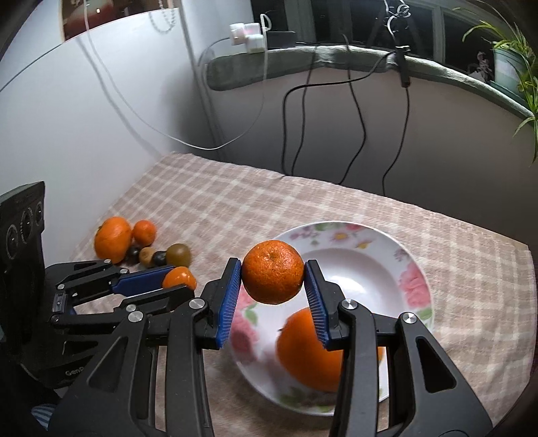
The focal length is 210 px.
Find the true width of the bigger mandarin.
3.6 centimetres
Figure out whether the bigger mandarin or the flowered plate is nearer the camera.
The bigger mandarin
